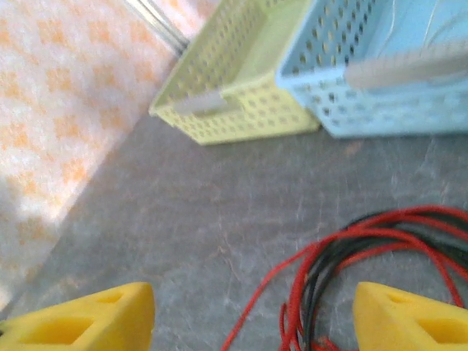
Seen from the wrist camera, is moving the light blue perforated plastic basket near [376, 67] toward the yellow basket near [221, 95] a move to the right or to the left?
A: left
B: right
A
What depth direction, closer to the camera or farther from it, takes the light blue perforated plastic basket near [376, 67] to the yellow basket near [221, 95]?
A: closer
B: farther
B
